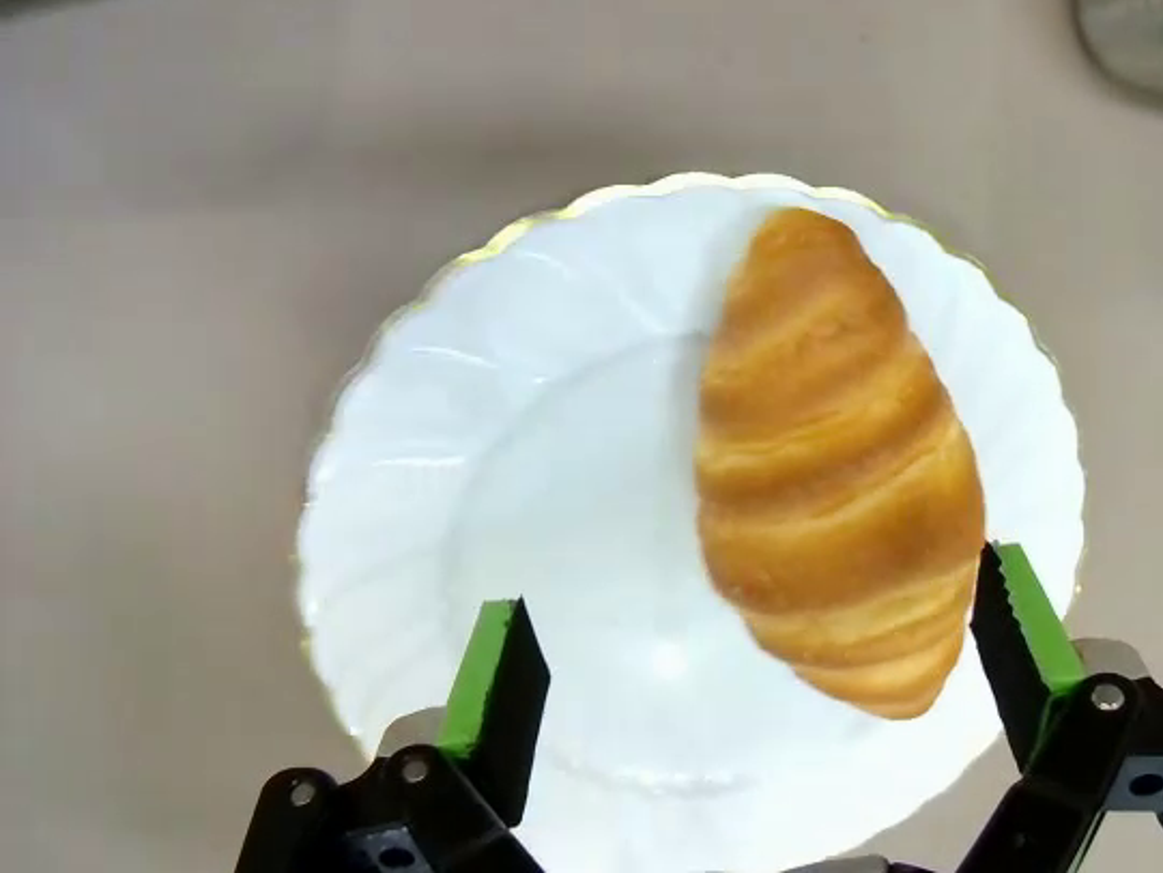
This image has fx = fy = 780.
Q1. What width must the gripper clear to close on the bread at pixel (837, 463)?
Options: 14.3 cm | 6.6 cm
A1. 6.6 cm

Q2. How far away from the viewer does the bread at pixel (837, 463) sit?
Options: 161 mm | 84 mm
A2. 161 mm

